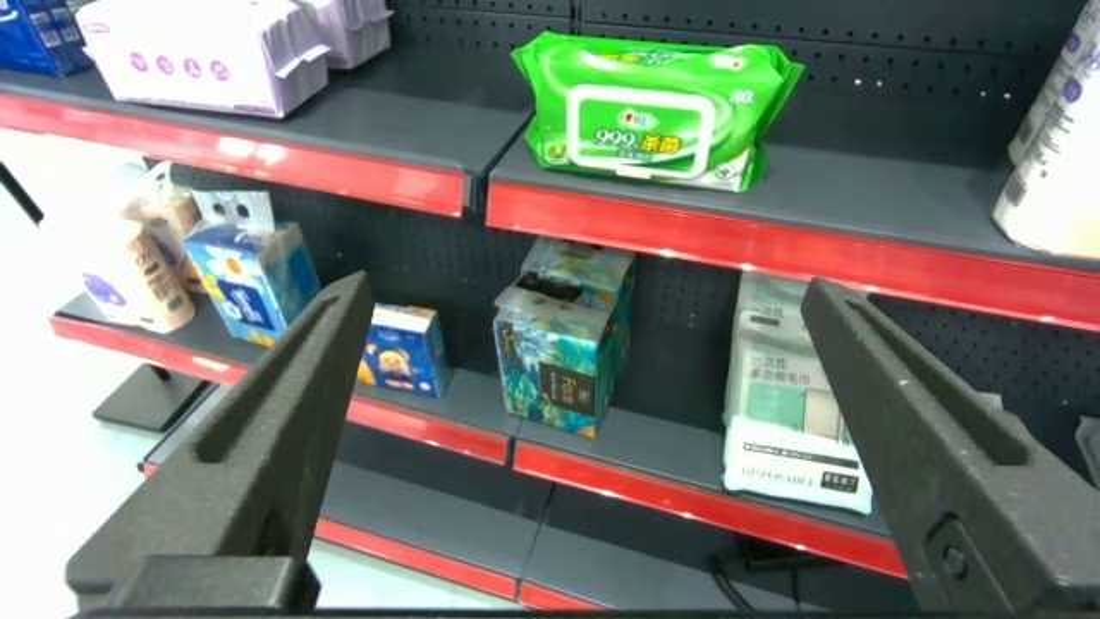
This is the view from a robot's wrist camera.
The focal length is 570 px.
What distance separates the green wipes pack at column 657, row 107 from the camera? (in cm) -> Somewhere near 43 cm.
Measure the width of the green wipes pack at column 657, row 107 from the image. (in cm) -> Around 11 cm, I'd say.
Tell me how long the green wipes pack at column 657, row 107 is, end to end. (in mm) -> I'd put the green wipes pack at column 657, row 107 at 184 mm.
